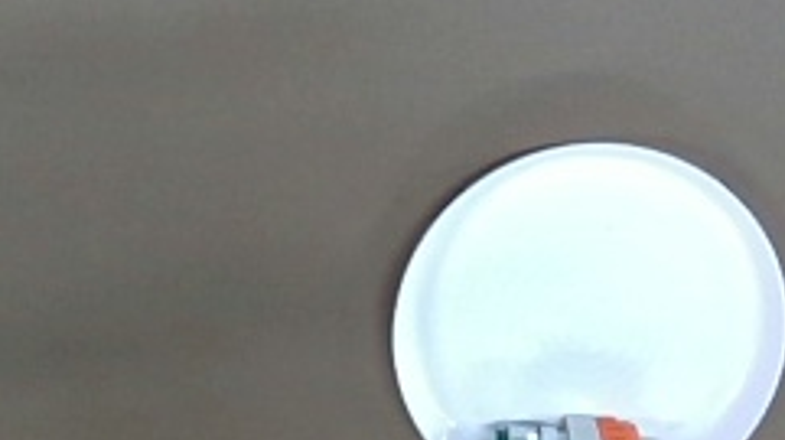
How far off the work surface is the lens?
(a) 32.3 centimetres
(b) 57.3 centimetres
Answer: b
